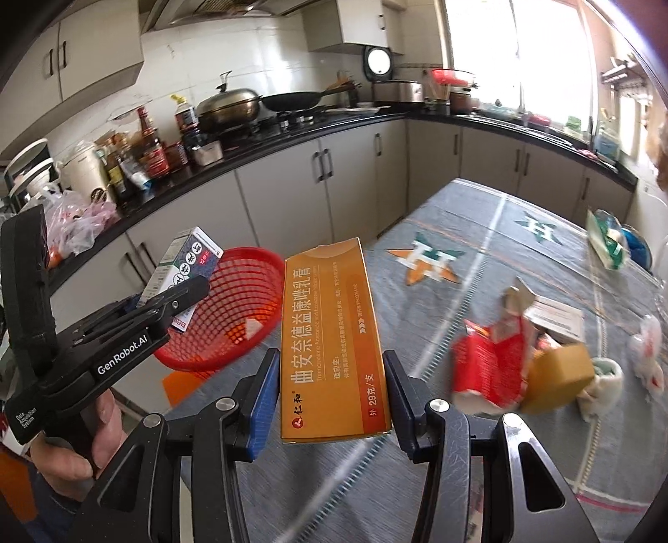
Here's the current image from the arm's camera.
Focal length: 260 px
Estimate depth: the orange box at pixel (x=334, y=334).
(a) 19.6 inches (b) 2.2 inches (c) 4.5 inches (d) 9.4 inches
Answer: c
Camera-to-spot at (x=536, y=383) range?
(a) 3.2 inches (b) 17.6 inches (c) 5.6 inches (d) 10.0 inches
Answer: c
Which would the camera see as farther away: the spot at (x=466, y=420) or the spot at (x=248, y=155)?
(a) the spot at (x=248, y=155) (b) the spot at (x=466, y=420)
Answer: a
